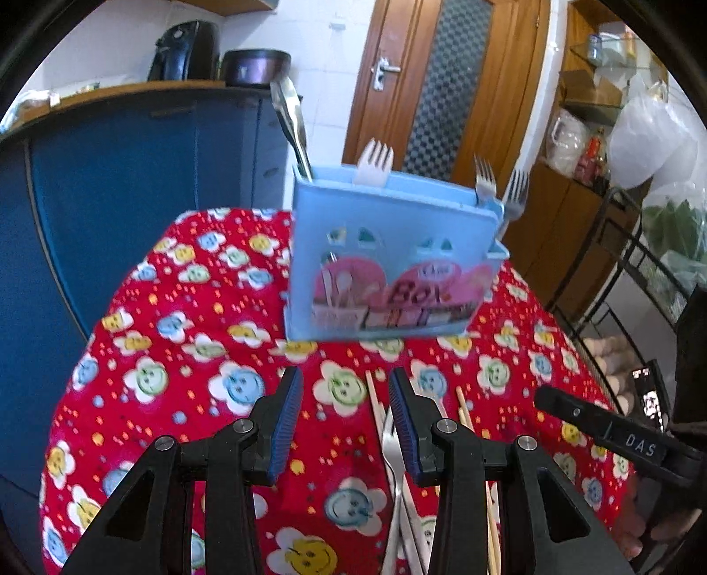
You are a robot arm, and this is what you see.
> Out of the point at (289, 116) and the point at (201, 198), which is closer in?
Closer: the point at (289, 116)
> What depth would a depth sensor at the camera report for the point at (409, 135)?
Around 43.6 inches.
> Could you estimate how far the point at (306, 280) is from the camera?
Somewhere near 7.3 inches.
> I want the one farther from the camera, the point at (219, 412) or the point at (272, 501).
Farther: the point at (219, 412)
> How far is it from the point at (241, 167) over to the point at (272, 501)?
About 39.4 inches.
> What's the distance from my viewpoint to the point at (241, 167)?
It's about 33.3 inches away.
